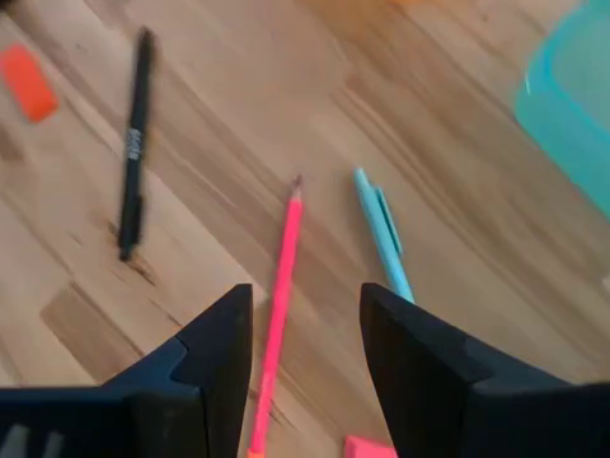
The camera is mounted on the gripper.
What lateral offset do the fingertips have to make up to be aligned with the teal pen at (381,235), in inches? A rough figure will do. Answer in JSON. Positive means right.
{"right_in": 2}
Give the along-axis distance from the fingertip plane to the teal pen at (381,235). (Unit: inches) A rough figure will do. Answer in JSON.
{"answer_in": 5}
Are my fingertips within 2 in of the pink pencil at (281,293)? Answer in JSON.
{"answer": false}
